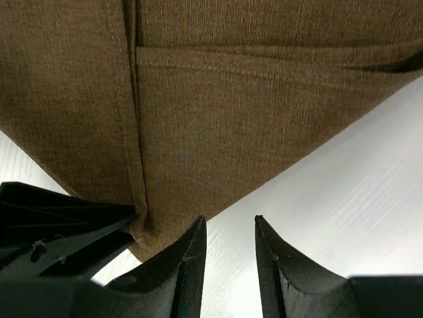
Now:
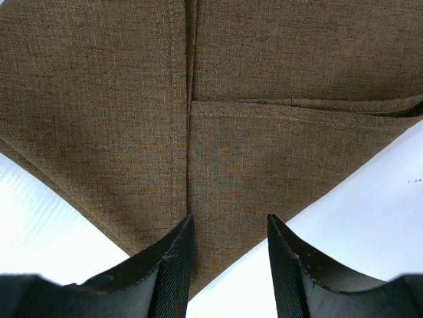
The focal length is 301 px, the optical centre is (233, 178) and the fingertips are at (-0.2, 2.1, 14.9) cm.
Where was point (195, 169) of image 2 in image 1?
[146, 126]
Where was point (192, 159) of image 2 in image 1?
[142, 115]
